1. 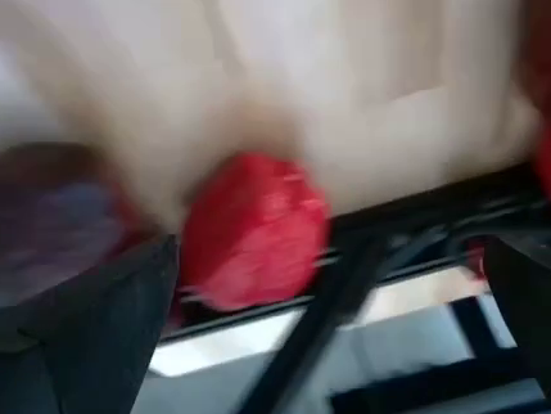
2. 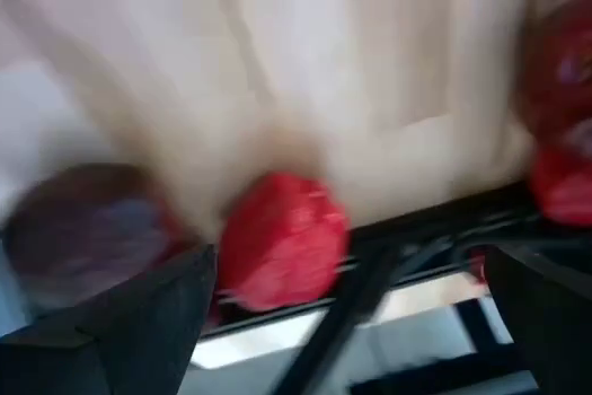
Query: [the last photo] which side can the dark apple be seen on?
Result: Left
